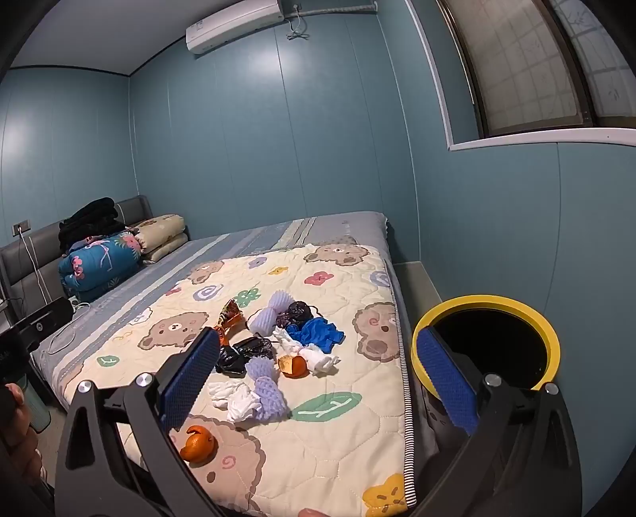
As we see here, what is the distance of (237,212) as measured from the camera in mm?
2024

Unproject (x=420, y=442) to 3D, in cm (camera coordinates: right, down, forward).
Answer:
(12.6, 22.9, 21.8)

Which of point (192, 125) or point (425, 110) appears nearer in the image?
point (425, 110)

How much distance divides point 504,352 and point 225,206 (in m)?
2.15

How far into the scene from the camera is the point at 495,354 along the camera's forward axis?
38.5cm

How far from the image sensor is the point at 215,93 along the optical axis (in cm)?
165.0

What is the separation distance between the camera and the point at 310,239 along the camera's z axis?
1.30 m

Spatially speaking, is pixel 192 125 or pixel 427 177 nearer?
pixel 427 177

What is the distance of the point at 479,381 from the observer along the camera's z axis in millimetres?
65

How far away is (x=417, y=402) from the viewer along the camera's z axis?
0.28 m

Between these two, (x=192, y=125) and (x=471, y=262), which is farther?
(x=192, y=125)

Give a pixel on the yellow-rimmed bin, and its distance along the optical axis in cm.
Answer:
(487, 342), 40.2 cm

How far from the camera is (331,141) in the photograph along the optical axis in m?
1.69

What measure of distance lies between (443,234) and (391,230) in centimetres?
66.5

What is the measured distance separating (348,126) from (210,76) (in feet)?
4.51

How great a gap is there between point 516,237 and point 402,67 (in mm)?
1371

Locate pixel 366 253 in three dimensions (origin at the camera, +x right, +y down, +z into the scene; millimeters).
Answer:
(165, -14, 833)
